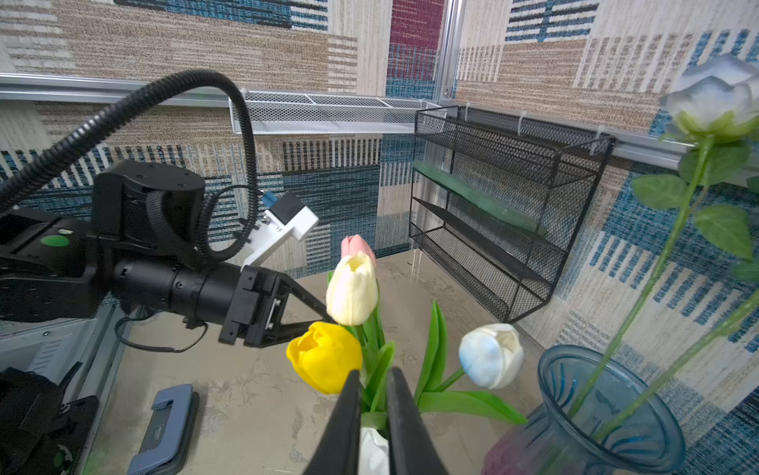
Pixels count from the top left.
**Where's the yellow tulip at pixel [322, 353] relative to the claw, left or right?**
left

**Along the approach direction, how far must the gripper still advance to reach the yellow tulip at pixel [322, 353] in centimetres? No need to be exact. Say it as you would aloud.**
four centimetres

